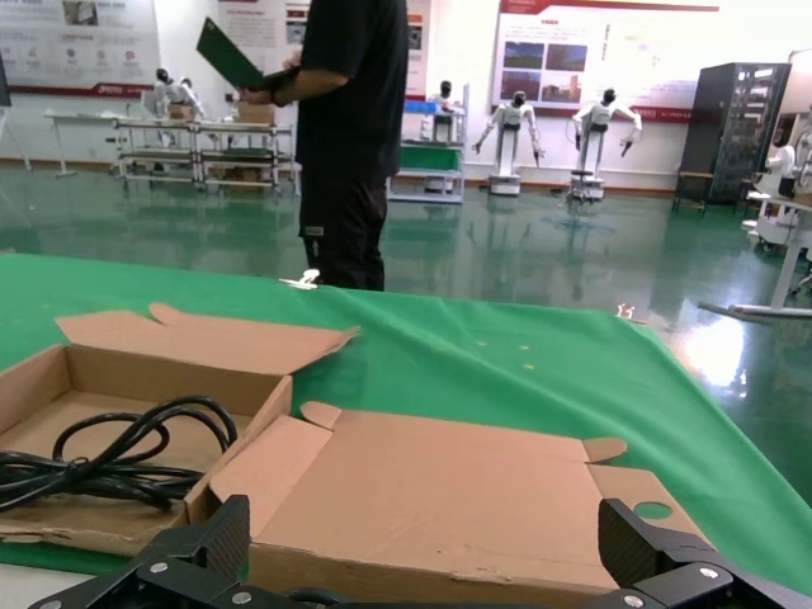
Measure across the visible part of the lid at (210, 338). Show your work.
Actual size ≈ 31.3 cm
Edge pixels: (57, 319), (328, 353)
Size in pixels = √((328 - 57)² + (353 - 319)²) = 273 px
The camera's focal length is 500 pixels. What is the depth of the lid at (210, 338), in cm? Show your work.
Distance = focal length · actual size / size in pixels = 500 · 31.3 / 273 = 57.3 cm
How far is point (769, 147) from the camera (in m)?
5.395
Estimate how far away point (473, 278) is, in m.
3.303
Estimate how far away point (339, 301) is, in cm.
81.0
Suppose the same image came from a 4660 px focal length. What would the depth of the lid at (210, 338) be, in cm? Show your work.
Distance = focal length · actual size / size in pixels = 4660 · 31.3 / 273 = 534.3 cm
